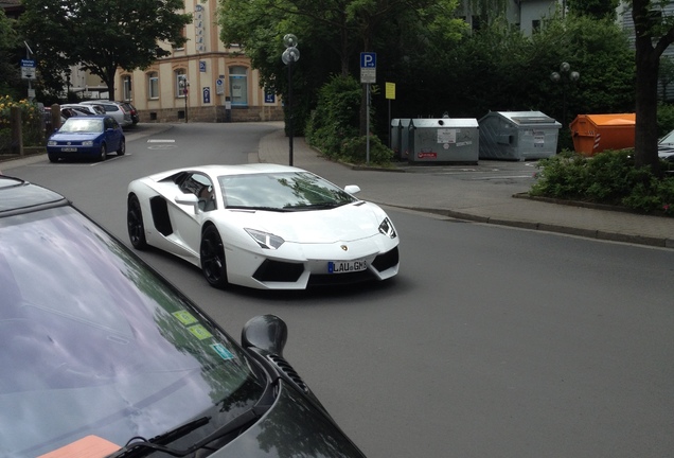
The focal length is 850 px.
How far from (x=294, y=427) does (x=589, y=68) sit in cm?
3662

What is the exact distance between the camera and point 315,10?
1128 inches

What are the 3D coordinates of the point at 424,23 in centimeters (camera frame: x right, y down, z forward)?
(324, -759, 3134)

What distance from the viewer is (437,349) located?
6562 mm

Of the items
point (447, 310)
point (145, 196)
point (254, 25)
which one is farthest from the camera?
point (254, 25)

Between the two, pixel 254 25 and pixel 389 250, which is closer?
pixel 389 250

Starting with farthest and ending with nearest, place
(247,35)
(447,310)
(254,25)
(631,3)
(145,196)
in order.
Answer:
(247,35) > (254,25) > (631,3) > (145,196) > (447,310)

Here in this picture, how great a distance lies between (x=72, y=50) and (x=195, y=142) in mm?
15611

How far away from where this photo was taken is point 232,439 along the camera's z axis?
218 cm

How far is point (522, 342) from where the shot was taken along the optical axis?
676 cm

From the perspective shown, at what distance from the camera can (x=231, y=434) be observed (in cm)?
222

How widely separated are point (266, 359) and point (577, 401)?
3120 mm

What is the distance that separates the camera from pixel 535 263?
34.4ft

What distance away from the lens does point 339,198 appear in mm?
9477

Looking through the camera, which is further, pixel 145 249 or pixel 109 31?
pixel 109 31

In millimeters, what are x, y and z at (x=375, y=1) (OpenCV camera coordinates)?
(1255, -7376, 27484)

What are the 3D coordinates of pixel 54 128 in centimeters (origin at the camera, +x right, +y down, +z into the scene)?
(-1176, -417, 3528)

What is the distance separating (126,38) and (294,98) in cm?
1448

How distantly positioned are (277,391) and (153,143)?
3601 cm

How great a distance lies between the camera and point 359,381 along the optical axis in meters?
5.80

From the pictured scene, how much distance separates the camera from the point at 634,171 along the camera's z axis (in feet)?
49.3

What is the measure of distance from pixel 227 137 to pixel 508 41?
14173 mm

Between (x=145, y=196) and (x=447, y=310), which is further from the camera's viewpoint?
(x=145, y=196)
